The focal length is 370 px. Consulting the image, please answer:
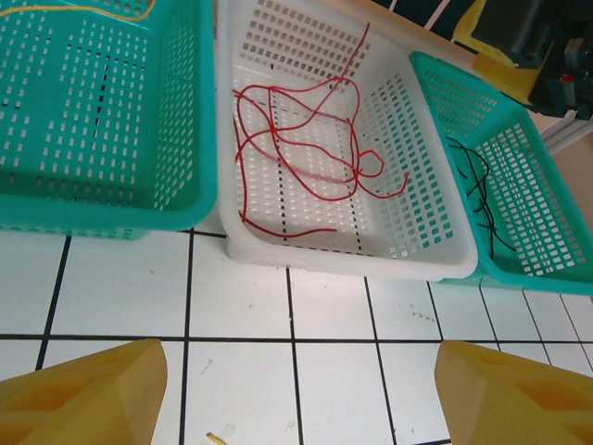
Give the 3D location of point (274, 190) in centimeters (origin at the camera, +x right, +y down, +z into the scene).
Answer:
(-2.3, -3.8, 41.3)

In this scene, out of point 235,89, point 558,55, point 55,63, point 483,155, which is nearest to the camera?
point 558,55

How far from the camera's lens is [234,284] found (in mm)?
345

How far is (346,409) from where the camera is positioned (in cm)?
33.9

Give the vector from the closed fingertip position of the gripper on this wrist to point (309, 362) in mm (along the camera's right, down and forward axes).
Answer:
(13, 95, 250)

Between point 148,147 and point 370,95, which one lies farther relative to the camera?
point 370,95

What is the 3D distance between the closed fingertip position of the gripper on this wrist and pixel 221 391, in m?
0.235

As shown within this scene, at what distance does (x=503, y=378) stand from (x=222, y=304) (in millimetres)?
284

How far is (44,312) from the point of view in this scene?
26.7 cm

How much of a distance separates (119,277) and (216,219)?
106 mm

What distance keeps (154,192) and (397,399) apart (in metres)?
0.314

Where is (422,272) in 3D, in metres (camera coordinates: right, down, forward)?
(0.112, 0.041, 0.318)

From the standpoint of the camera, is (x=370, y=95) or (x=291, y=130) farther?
(x=370, y=95)

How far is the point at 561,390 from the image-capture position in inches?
2.77

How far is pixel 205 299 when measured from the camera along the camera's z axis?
32.5 centimetres

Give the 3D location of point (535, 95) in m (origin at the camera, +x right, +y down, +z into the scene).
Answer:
(0.194, -0.105, 0.293)

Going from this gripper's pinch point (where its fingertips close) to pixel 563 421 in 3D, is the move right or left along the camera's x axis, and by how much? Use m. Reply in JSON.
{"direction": "right", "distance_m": 0.042}

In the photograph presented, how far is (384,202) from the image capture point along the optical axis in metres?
0.461

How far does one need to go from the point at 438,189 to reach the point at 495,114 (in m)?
0.325

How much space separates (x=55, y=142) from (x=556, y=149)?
3.003ft

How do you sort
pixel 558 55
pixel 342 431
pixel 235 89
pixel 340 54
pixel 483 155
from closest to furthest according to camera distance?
pixel 558 55, pixel 342 431, pixel 235 89, pixel 340 54, pixel 483 155

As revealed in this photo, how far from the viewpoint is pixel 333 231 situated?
0.426 m

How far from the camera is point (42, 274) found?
0.277 meters

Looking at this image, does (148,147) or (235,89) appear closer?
(148,147)

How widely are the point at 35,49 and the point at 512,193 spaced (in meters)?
0.667

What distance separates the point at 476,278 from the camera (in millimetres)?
410

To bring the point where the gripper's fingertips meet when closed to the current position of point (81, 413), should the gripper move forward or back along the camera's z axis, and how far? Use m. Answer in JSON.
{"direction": "back", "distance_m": 0.034}
